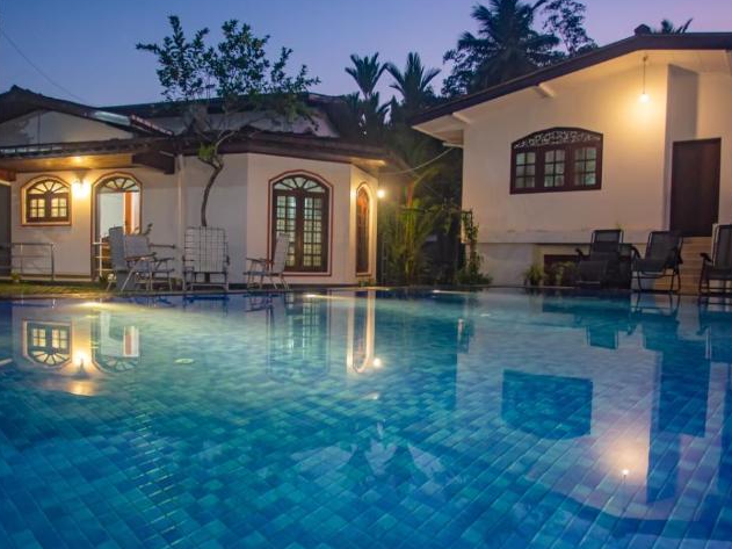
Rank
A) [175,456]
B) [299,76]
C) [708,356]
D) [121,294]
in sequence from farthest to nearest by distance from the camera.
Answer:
[299,76]
[121,294]
[708,356]
[175,456]

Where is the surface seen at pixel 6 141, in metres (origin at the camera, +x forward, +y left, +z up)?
(15.56, 9.59, 3.54)

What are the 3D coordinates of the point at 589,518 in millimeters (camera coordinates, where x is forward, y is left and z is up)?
(1745, -658, -719)

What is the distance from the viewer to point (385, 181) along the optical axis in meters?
18.8

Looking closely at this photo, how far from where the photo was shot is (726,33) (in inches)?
458

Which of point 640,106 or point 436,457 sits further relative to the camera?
point 640,106

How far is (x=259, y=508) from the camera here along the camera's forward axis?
1.77 metres

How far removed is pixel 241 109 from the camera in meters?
14.0

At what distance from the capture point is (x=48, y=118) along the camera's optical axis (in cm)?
1525

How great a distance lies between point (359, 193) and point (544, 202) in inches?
183

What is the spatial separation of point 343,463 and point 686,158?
13.2 meters

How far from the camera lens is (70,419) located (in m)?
2.59

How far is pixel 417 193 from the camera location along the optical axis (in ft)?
73.4

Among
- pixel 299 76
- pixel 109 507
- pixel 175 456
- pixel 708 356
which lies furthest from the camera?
pixel 299 76

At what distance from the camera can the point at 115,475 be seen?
198cm

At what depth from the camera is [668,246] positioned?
12.2m

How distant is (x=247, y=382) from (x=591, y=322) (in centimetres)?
488

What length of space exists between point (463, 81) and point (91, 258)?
1965cm

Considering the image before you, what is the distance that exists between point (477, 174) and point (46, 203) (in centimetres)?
1117

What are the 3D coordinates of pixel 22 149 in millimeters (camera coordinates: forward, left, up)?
(13343, 7848, 2852)

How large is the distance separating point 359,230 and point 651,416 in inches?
520

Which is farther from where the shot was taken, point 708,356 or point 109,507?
point 708,356

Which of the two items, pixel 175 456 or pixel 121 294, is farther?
pixel 121 294
